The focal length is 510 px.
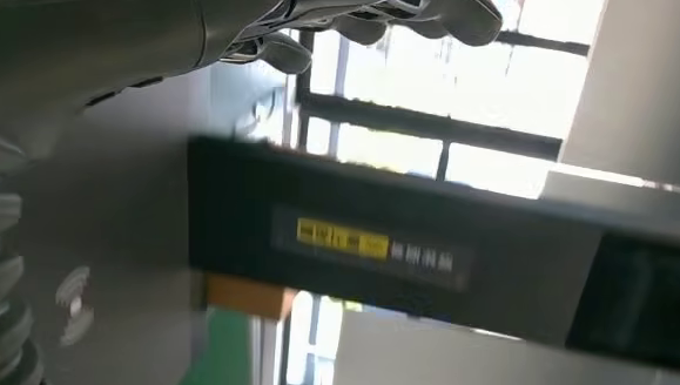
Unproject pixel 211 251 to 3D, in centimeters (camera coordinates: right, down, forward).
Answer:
(-12.7, 5.8, 51.8)

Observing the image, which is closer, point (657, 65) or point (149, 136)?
point (149, 136)

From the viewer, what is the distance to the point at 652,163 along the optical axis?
1.962 metres

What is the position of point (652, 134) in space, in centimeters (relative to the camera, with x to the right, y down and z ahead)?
(124.1, -23.0, 192.5)

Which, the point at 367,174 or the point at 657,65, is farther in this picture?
the point at 657,65

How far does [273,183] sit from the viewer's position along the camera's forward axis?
47.5 centimetres

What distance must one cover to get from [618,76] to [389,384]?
190.8 cm

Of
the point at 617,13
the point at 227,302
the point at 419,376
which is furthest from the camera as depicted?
the point at 419,376

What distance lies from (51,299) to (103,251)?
5.4 centimetres

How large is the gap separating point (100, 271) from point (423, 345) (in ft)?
8.074

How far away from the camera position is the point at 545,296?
1.505ft

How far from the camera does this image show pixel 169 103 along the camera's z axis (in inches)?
16.91

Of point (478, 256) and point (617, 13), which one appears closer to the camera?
point (478, 256)

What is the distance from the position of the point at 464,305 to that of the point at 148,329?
289 mm

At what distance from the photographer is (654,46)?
1.817 metres

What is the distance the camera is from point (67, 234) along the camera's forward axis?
33.6 centimetres

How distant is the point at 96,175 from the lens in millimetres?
354

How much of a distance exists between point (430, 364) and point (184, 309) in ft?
7.727

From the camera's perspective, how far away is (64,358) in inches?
14.09

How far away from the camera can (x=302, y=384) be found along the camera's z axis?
3.036m

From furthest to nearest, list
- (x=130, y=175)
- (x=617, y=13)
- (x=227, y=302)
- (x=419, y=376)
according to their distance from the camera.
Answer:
(x=419, y=376) → (x=617, y=13) → (x=227, y=302) → (x=130, y=175)

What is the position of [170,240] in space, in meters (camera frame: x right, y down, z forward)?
(-0.157, 0.043, 0.484)

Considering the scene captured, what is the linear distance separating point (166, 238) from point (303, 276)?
0.133 m
